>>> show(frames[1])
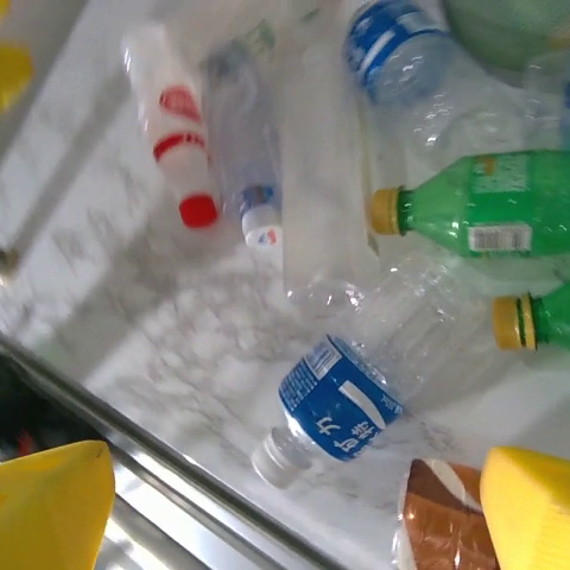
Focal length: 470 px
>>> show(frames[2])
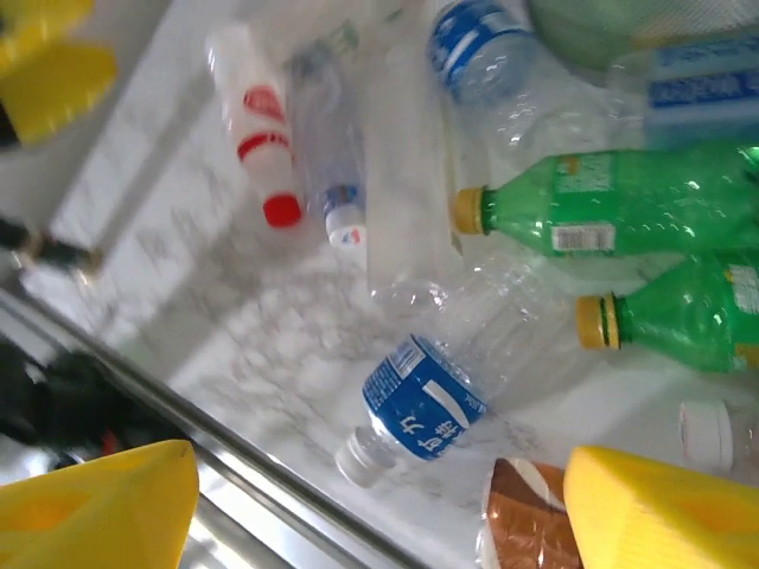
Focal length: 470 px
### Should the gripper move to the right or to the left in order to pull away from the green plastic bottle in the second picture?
Left

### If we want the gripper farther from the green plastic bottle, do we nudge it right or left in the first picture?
Left

